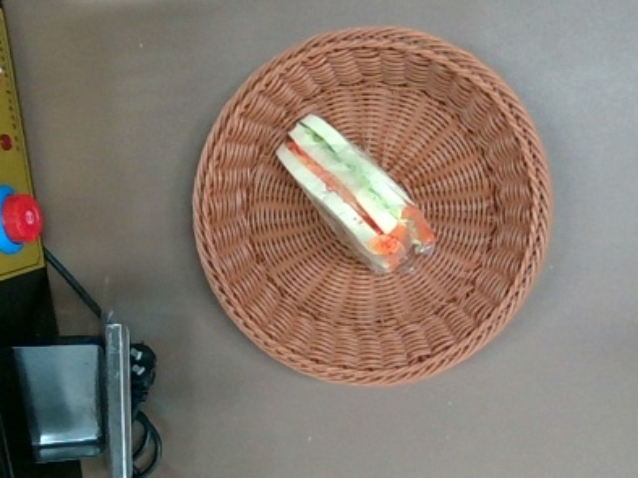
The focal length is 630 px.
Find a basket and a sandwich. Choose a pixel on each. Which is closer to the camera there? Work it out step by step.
Basket: pixel (280, 297), depth: about 57.7 cm
Sandwich: pixel (352, 195), depth: about 46.6 cm
Compare the depths: 46.6 < 57.7
Answer: sandwich
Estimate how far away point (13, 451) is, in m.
0.528
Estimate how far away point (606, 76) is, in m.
0.528
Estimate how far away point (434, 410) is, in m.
0.599
